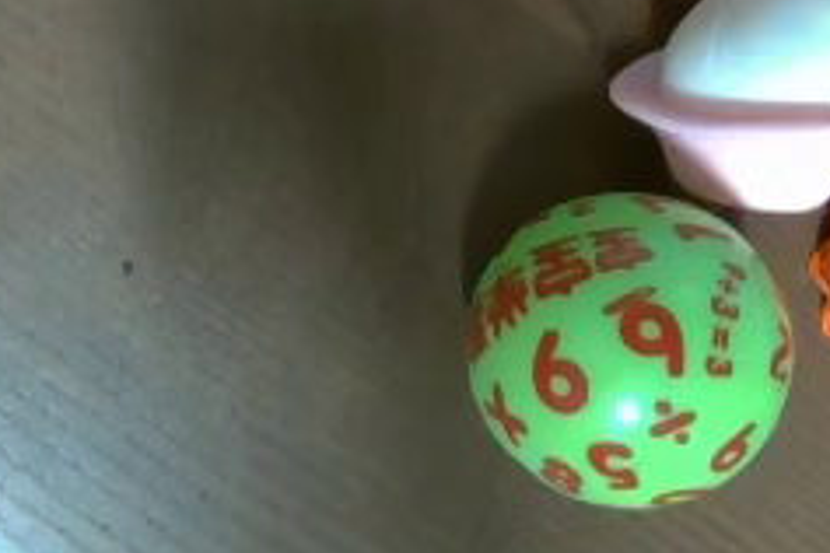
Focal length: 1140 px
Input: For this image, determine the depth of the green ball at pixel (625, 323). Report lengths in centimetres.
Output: 21.1
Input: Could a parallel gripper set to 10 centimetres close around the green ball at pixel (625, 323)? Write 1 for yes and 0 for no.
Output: 1
